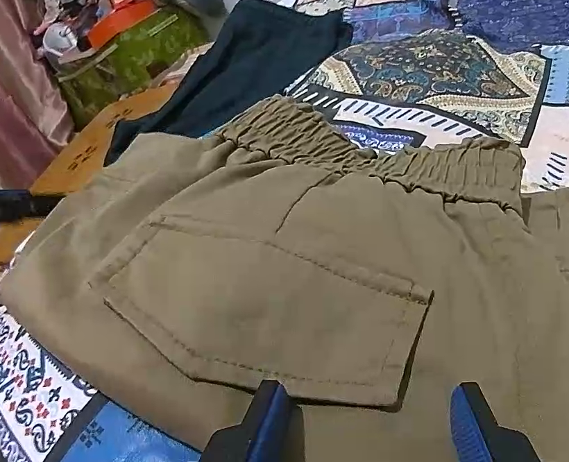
**Distance of the pants at pixel <310, 275> from the lens, in centimetres? Round it.**
16 cm

**depth from camera for the point at <148, 64>
[centimetres] Round it.**
150 cm

**Pick the nearer of the point at <232, 261> and the point at <168, 7>.**
the point at <232, 261>

**is the point at <427, 38> nearer to camera compared to the point at <86, 164>
Write 1 for yes and 0 for no.**
1

**Which is nearest the camera out of the point at <473, 379> and the point at <44, 71>?**
the point at <473, 379>

**How far are the point at <232, 261> and the pants at pixel <310, 275> from each other, in centimetres? Round it.**
3 cm

